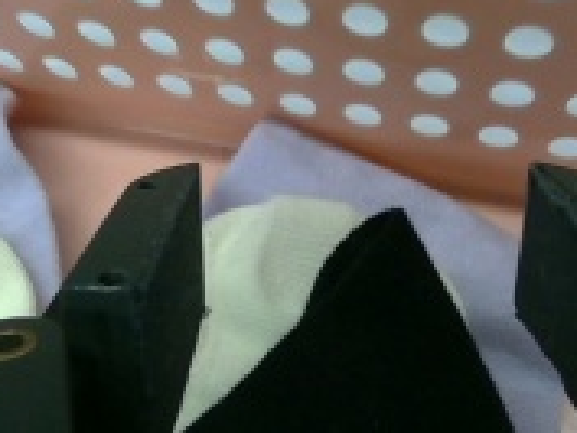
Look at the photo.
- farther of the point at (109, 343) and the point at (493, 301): The point at (493, 301).
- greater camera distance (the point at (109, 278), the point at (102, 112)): The point at (102, 112).
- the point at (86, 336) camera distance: 7.3 cm.
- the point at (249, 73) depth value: 15.3 cm.
